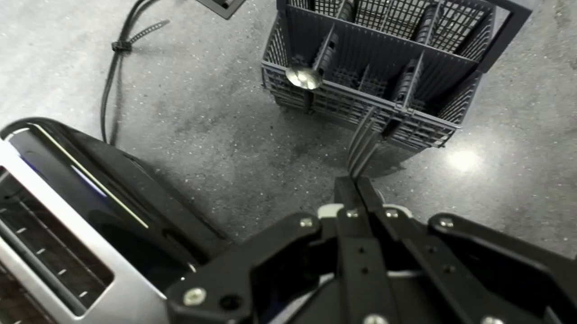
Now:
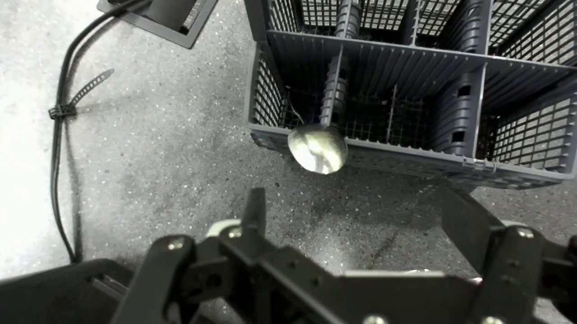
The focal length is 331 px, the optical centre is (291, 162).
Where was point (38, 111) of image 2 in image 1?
[103, 43]
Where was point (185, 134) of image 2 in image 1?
[210, 80]
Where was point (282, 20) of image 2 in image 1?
[298, 2]
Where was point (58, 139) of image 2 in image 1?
[114, 65]
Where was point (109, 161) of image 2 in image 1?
[149, 88]
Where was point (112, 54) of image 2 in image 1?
[167, 12]
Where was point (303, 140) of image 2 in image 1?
[295, 73]
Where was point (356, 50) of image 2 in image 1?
[343, 28]
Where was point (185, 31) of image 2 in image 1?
[226, 6]
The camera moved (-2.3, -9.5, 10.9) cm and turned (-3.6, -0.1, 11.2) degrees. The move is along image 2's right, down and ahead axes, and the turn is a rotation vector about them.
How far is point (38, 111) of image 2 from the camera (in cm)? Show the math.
Match in image 1: (103, 43)
Lens distortion: small
Corrected for the turn = (103, 43) rotated by (3.6, 0.1, -11.2) degrees = (78, 59)
Parallax in y = 59 - 111 = -52 px
Pixels from centre = 59 - 162 = -103 px
Depth = (focal length · move down - pixels from centre · move ahead) / parallax = (331 · (-9.5) - (-103) · 10.9) / (-52) = (-3144.5 - (-1122.7)) / (-52) = -2021.8 / (-52) = 38.9 cm
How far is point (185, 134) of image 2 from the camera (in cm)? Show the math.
Match in image 1: (210, 80)
Lens distortion: small
Corrected for the turn = (210, 80) rotated by (3.6, 0.1, -11.2) degrees = (193, 75)
Parallax in y = 75 - 134 = -59 px
Pixels from centre = 75 - 162 = -87 px
Depth = (focal length · move down - pixels from centre · move ahead) / parallax = (331 · (-9.5) - (-87) · 10.9) / (-59) = (-3144.5 - (-948.3)) / (-59) = -2196.2 / (-59) = 37.2 cm
